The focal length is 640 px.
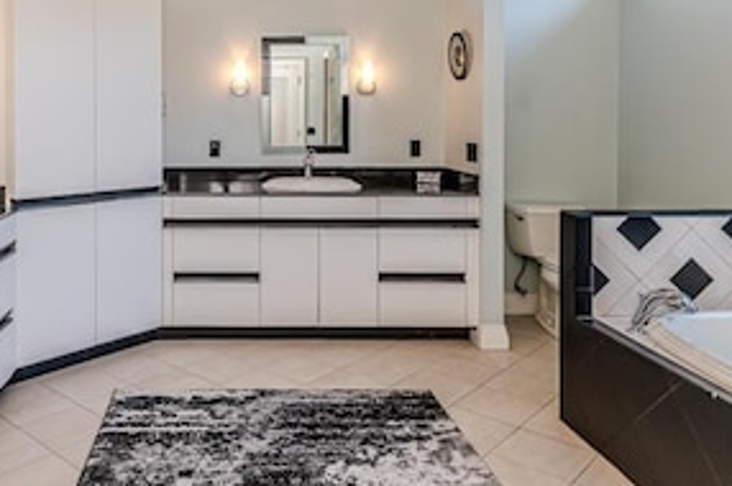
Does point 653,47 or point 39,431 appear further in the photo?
point 653,47

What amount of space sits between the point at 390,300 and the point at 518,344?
2.56 ft

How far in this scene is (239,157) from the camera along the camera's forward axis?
423 cm

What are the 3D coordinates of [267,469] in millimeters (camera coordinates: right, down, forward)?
(-398, 825, 2522)

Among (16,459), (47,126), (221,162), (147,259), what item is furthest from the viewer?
(221,162)

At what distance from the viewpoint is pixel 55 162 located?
2966 mm

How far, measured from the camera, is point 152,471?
2407mm

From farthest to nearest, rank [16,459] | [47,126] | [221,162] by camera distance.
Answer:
[221,162]
[47,126]
[16,459]

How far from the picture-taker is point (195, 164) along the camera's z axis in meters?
4.19

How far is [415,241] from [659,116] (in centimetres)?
169

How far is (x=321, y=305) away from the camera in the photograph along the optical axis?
12.8 ft

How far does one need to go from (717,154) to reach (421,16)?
6.02ft

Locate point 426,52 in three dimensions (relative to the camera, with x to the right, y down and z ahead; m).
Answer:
(0.38, -1.31, 4.34)

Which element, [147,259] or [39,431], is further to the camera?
[147,259]

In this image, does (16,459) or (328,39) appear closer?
(16,459)

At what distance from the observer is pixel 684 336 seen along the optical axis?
2.81 meters

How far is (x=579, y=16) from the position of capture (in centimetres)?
445

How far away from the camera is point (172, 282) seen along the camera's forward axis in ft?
12.2

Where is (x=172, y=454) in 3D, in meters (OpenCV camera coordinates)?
(-0.77, 0.81, 2.54)

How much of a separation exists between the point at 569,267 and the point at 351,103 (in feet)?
6.25

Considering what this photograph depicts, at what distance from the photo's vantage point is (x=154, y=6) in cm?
331

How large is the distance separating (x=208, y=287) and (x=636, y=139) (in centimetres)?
288

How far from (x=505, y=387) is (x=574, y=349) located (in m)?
0.59
